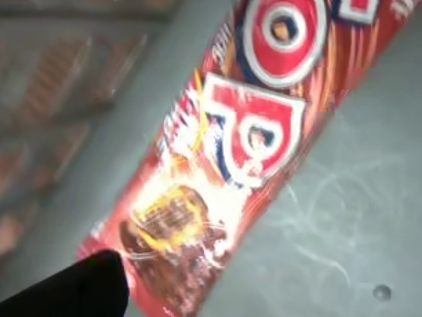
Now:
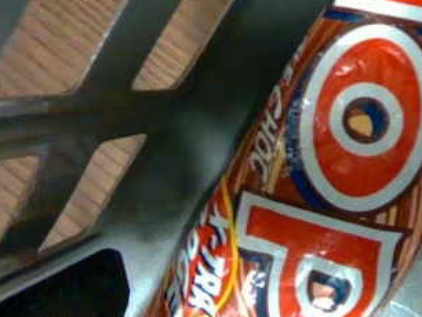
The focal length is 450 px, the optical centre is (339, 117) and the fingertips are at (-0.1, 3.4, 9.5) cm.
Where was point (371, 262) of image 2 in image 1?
[287, 120]
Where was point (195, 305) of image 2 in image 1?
[177, 151]
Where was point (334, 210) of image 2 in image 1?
[264, 86]
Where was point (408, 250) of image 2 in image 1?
[310, 113]
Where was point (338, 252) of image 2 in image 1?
[266, 113]
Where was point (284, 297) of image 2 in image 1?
[234, 143]
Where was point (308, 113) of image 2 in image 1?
[249, 23]
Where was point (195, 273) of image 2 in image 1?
[177, 131]
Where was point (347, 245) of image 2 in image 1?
[272, 108]
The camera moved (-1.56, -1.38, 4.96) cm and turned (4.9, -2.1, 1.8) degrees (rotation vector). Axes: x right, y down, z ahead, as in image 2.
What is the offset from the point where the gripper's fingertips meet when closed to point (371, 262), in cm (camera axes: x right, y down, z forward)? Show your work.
Match in image 1: (287, 120)
Lens distortion: small
Without the rotation = (287, 120) rotated by (-4.9, 2.1, -1.8) degrees = (304, 160)
Shift in y = 160 - 262 = -102 px
Pixels from centre = 160 - 117 = 43 px
Depth = (focal length * move down - pixels from centre * move ahead) / shift = (450 * (-1.38) - 43 * 4.96) / (-102) = (-621 - 213.28) / (-102) = -834.28 / (-102) = 8.2 cm
Right of the camera = (x - centre x) * depth / focal length = (371 - 339) * 8.2 / 450 = 0.6 cm
Down from the camera = (y - centre y) * depth / focal length = (262 - 117) * 8.2 / 450 = 2.6 cm
Offset = (right, down, depth) - fingertips = (0.6, 2.6, 8.2) - (-0.1, 3.4, 9.5) = (0.7, -0.8, -1.3) cm
Between the fingers? maybe
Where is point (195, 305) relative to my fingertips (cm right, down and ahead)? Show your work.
Match in image 1: (177, 151)
Lens distortion: small
Without the rotation = (177, 151) rotated by (-4.9, 2.1, -1.8) degrees = (196, 194)
Shift in y = 194 - 305 = -111 px
Pixels from centre = 194 - 117 = 77 px
Depth = (focal length * move down - pixels from centre * move ahead) / shift = (450 * (-1.38) - 77 * 4.96) / (-111) = (-621 - 381.92) / (-111) = -1002.92 / (-111) = 9.0 cm
Right of the camera = (x - centre x) * depth / focal length = (195 - 339) * 9.0 / 450 = -2.9 cm
Down from the camera = (y - centre y) * depth / focal length = (305 - 117) * 9.0 / 450 = 3.8 cm
Offset = (right, down, depth) - fingertips = (-2.9, 3.8, 9.0) - (-0.1, 3.4, 9.5) = (-2.8, 0.4, -0.5) cm
Between the fingers? maybe
